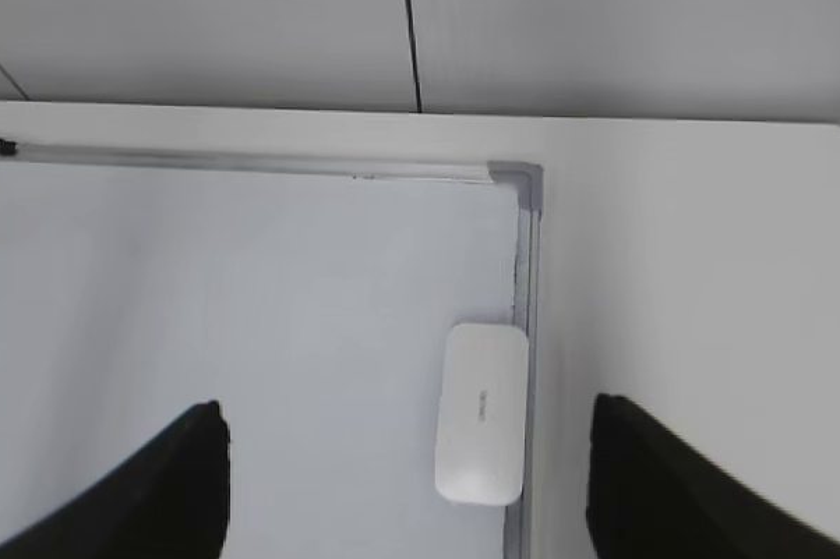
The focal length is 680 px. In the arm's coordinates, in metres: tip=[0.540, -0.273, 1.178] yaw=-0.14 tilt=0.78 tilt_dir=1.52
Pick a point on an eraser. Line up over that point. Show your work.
Eraser: pixel (482, 413)
Going straight down, the gripper lands at: (442, 526)
Offset right in the picture: about 0.031 m
Offset up in the picture: about 0.078 m
Picture right, in the arm's axes = (cos(yaw), sin(yaw)) = (cos(-0.14), sin(-0.14)) = (0.990, -0.140)
Picture up, in the arm's axes = (-sin(yaw), cos(yaw)) = (0.140, 0.990)
Move = offset right * picture right + offset up * picture up = 0.031 * (0.990, -0.140) + 0.078 * (0.140, 0.990) = (0.042, 0.073) m
Goal = tip + move = (0.540, -0.273) + (0.042, 0.073) = (0.582, -0.200) m
Length of the move = sqrt(0.042^2 + 0.073^2) = 0.084 m
Already lined up (within 0.02 m)? 0.084 >= 0.02, so no
